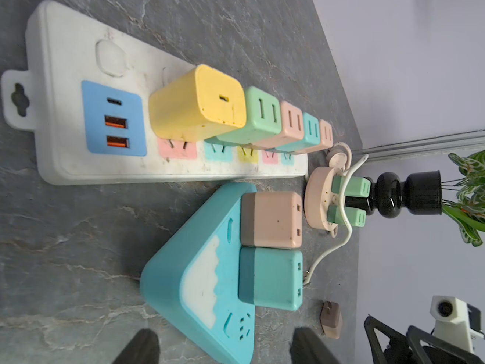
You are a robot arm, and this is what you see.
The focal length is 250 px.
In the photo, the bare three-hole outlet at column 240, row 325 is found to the right of the gripper.
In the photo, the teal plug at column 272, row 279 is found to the right of the gripper.
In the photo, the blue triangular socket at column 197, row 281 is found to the left of the gripper.
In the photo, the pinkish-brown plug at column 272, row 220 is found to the right of the gripper.
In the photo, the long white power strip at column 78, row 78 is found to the left of the gripper.
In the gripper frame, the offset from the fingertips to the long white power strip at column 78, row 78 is 2.7 inches left, 3.3 inches up and 2.7 inches forward.
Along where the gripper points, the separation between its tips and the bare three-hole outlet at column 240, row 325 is 2.8 inches.
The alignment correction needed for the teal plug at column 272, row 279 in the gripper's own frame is 1.5 inches right and 1.7 inches down.
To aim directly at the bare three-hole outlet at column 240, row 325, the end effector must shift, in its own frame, down.
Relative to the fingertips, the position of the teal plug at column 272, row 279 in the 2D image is higher.
